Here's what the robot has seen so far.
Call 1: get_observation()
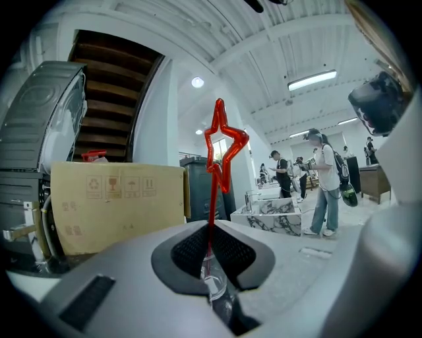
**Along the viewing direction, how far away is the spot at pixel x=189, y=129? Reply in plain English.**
The spot at pixel x=189, y=129 sits about 634.4 centimeters away.

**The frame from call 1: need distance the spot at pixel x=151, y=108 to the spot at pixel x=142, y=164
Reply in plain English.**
About 124.8 centimeters, straight-line.

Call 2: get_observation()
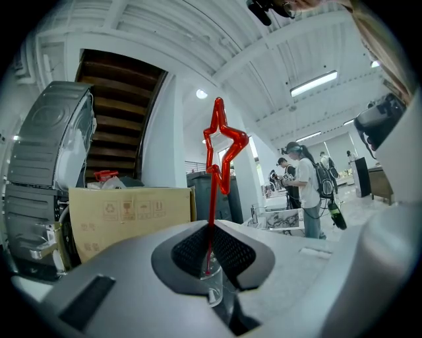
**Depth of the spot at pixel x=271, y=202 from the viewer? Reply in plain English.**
About 137.7 centimeters from the camera.

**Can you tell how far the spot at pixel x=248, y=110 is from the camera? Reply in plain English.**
The depth is 221.1 centimeters.

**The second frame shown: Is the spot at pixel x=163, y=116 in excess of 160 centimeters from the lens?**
nope

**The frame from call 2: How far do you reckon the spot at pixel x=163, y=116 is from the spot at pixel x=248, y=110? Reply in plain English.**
Straight line: 209.3 centimeters.

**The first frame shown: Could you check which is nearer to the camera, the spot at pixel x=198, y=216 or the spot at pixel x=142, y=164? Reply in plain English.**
That's the spot at pixel x=142, y=164.

